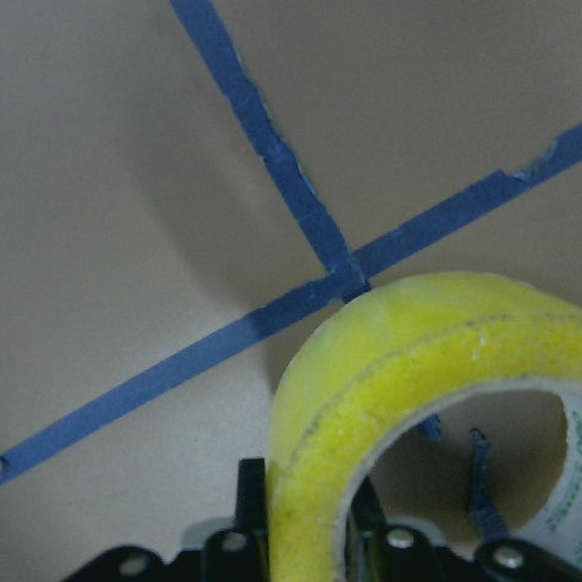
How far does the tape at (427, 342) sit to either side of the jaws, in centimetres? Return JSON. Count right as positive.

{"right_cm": 2.4}

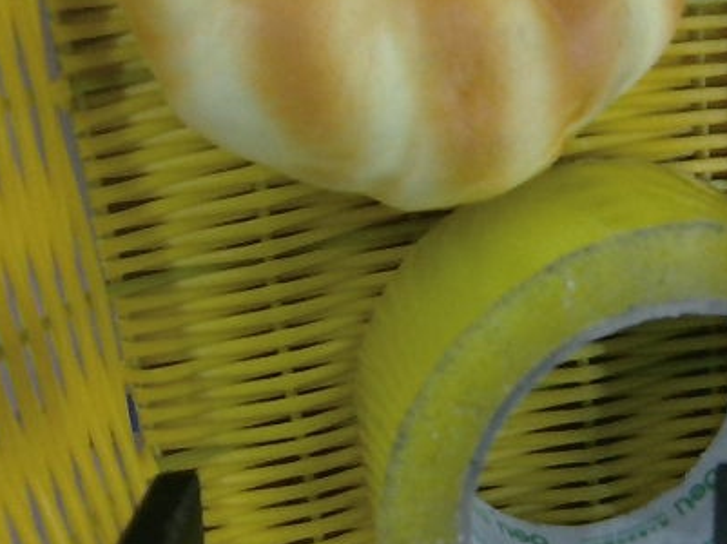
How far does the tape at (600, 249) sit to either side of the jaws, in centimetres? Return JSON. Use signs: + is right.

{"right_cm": 2.4}

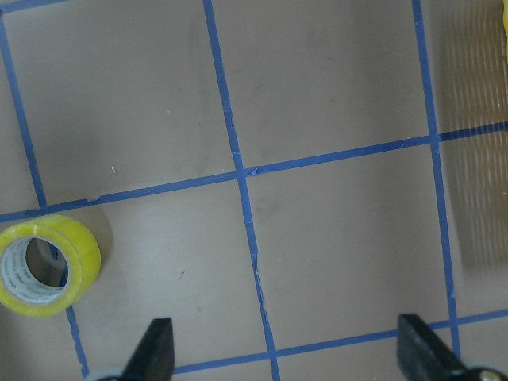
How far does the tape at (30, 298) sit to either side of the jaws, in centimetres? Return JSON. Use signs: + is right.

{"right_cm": -27.8}

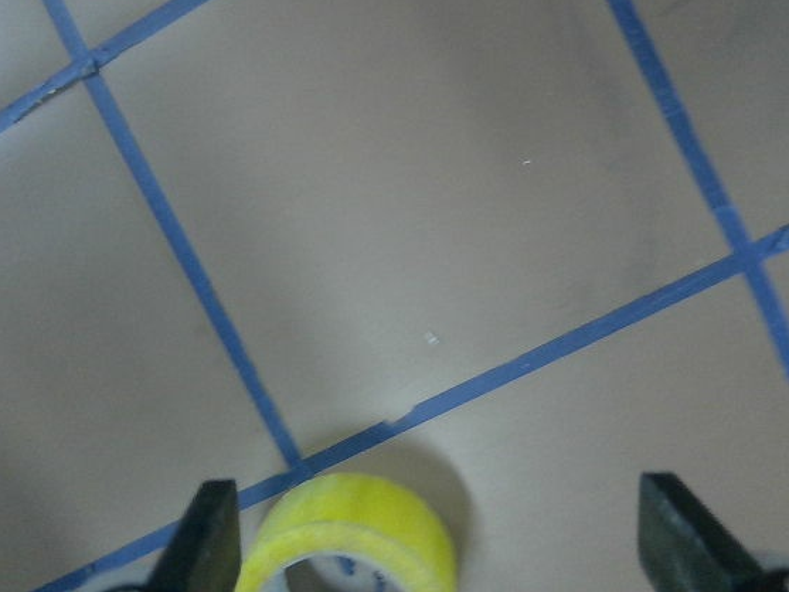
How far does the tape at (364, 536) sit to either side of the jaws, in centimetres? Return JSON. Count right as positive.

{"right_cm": -2.2}

